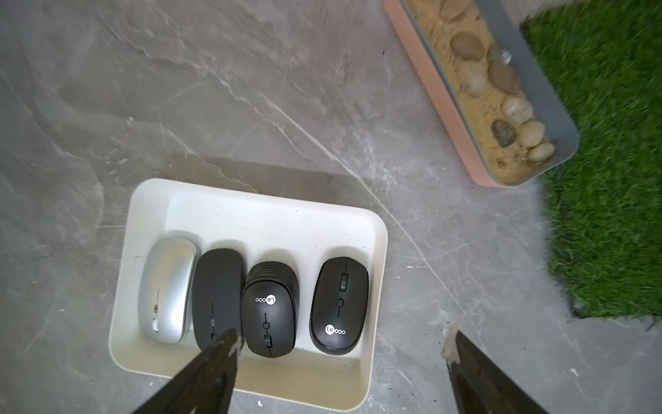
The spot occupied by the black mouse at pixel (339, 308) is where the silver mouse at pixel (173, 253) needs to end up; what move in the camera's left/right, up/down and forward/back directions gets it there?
18.7 centimeters right, 4.8 centimeters down and 2.2 centimeters back
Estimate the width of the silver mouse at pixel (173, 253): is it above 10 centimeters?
no
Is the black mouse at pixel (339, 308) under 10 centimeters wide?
yes
